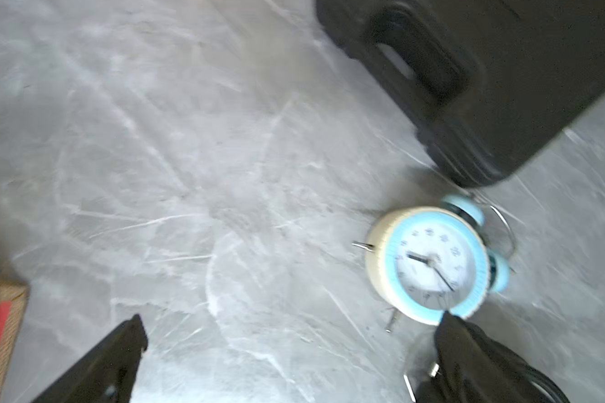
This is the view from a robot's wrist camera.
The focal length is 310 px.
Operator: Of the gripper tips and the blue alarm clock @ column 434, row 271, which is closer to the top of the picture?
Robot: the blue alarm clock @ column 434, row 271
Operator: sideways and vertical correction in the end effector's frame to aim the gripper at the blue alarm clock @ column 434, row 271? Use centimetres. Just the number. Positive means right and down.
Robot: (11.9, 9.2)
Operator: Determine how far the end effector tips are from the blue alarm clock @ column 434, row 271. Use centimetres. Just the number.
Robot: 19.3
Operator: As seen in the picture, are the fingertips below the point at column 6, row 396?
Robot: no
